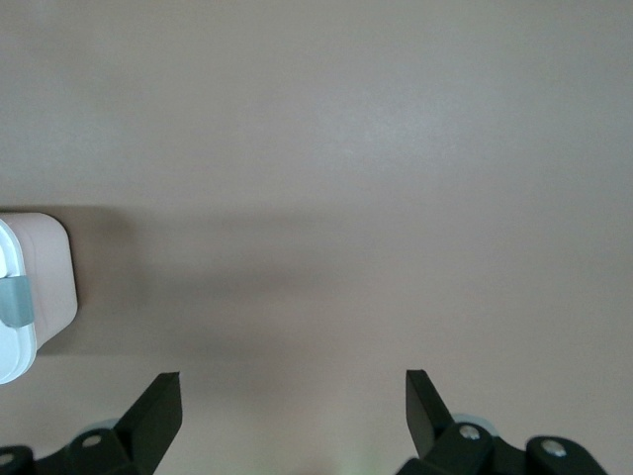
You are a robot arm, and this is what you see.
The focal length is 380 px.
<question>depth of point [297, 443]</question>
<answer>About 67.8 cm</answer>
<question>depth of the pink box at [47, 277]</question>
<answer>About 54.8 cm</answer>
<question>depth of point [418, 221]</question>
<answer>About 59.8 cm</answer>
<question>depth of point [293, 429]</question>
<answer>About 67.3 cm</answer>
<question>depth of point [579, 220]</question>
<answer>About 58.9 cm</answer>
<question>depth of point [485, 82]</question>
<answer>About 55.7 cm</answer>
